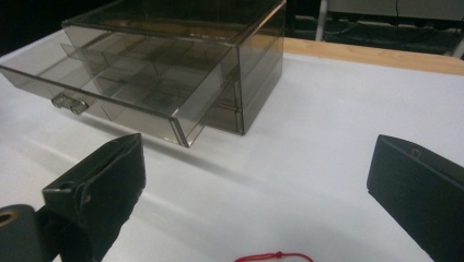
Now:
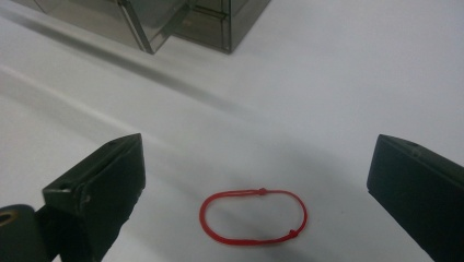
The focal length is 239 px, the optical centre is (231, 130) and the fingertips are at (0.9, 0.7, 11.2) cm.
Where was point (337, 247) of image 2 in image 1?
out of view
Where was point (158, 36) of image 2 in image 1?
[193, 130]
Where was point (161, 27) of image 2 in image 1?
[197, 122]
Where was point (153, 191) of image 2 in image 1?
[186, 257]
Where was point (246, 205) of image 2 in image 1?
out of view
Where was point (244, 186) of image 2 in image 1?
[263, 250]
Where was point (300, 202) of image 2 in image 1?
out of view
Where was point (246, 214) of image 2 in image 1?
out of view
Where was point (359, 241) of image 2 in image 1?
out of view
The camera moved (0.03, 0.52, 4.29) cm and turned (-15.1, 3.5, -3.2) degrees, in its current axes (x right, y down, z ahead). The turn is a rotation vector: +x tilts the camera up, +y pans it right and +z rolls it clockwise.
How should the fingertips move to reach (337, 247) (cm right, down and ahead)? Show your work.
Match in image 1: out of view, so can't triangulate
Depth by eye ≈ 13.4 cm
Right of the camera = (x − centre x) × depth / focal length = (337 − 231) × 13.4 / 239 = 5.9 cm
Down from the camera = (y − centre y) × depth / focal length = (247 − 130) × 13.4 / 239 = 6.6 cm
From the fingertips = (right, down, depth) − fingertips = (5.9, 6.6, 13.4) − (0.9, 0.7, 11.2) = (5.0, 5.9, 2.2) cm
Would the fingertips close on that exact spot? no
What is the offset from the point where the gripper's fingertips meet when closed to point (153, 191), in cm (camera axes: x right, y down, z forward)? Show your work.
Match in image 1: (186, 257)
Lens distortion: small
Without the rotation = (186, 257) rotated by (15.1, -3.5, 3.2) degrees = (171, 183)
Parallax in x = 171 − 153 = 18 px
Pixels from centre = 171 − 231 = -60 px
Depth = (focal length × move right − pixels from centre × move ahead) / parallax = (239 × 0.03 − (-60) × 4.29) / 18 = (7.17 − (-257.4)) / 18 = 264.57 / 18 = 14.7 cm
Right of the camera = (x − centre x) × depth / focal length = (153 − 231) × 14.7 / 239 = -4.8 cm
Down from the camera = (y − centre y) × depth / focal length = (191 − 130) × 14.7 / 239 = 3.8 cm
From the fingertips = (right, down, depth) − fingertips = (-4.8, 3.8, 14.7) − (0.9, 0.7, 11.2) = (-5.7, 3.1, 3.5) cm
Would the fingertips close on that exact spot? no
